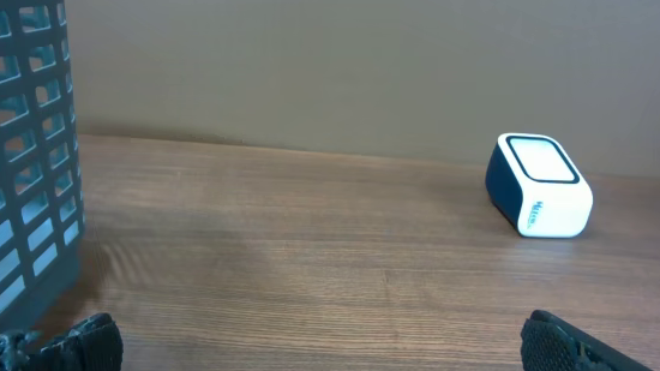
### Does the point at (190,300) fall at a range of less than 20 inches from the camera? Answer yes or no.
yes

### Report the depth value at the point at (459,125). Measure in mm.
616 millimetres

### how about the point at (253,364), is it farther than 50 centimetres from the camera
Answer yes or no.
no

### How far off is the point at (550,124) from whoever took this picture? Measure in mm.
614 millimetres

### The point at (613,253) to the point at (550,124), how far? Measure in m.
0.242 metres

